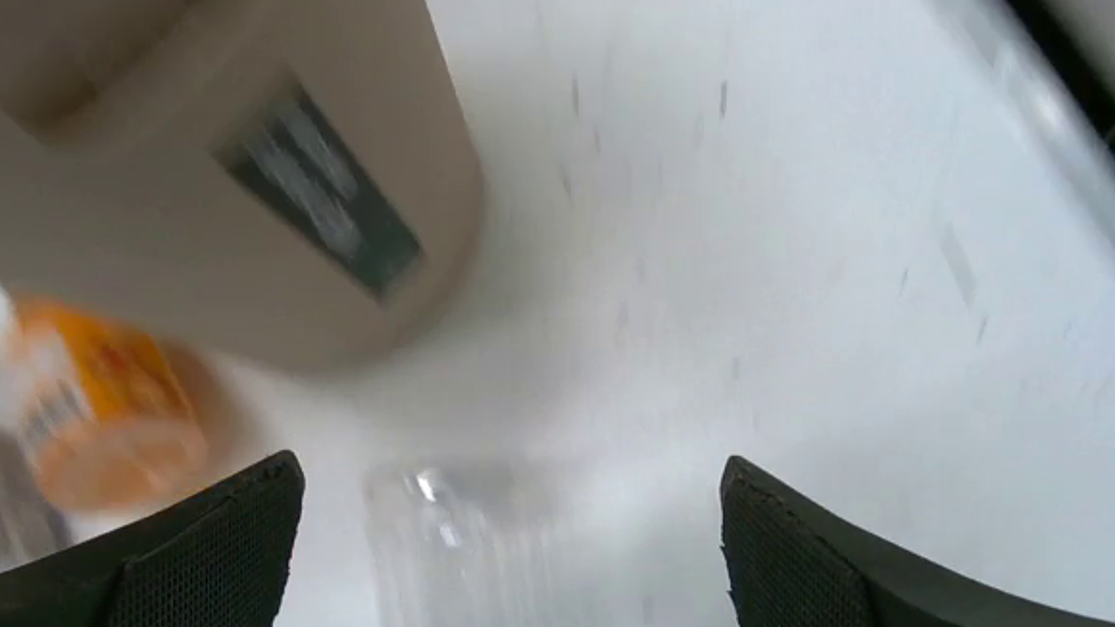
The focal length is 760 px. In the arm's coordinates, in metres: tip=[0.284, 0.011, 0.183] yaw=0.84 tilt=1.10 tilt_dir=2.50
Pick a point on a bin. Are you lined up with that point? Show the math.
Bin: pixel (175, 149)
Where the gripper would land if lowered straight down: (596, 512)
Gap right in the picture ≈ -0.079 m
Gap up in the picture ≈ 0.075 m
Picture right, in the arm's axes = (cos(yaw), sin(yaw)) = (cos(0.84), sin(0.84)) = (0.667, 0.745)
Picture up, in the arm's axes = (-sin(yaw), cos(yaw)) = (-0.745, 0.667)
Move = gap right * picture right + gap up * picture up = -0.079 * (0.667, 0.745) + 0.075 * (-0.745, 0.667) = (-0.109, -0.009) m
Target = tip + move = (0.284, 0.011) + (-0.109, -0.009) = (0.175, 0.002) m
Length of the move = sqrt((-0.109)^2 + (-0.009)^2) = 0.109 m
Lined up (within 0.02 m)? 0.109 >= 0.02, so no
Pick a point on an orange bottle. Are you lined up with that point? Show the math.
Orange bottle: pixel (108, 399)
Where the gripper would land if lowered straight down: (596, 512)
Gap right in the picture ≈ -0.180 m
Gap up in the picture ≈ 0.039 m
Picture right, in the arm's axes = (cos(yaw), sin(yaw)) = (cos(0.84), sin(0.84)) = (0.667, 0.745)
Picture up, in the arm's axes = (-sin(yaw), cos(yaw)) = (-0.745, 0.667)
Move = gap right * picture right + gap up * picture up = -0.180 * (0.667, 0.745) + 0.039 * (-0.745, 0.667) = (-0.149, -0.108) m
Target = tip + move = (0.284, 0.011) + (-0.149, -0.108) = (0.135, -0.097) m
Length of the move = sqrt((-0.149)^2 + (-0.108)^2) = 0.184 m
Lined up (within 0.02 m)? 0.184 >= 0.02, so no
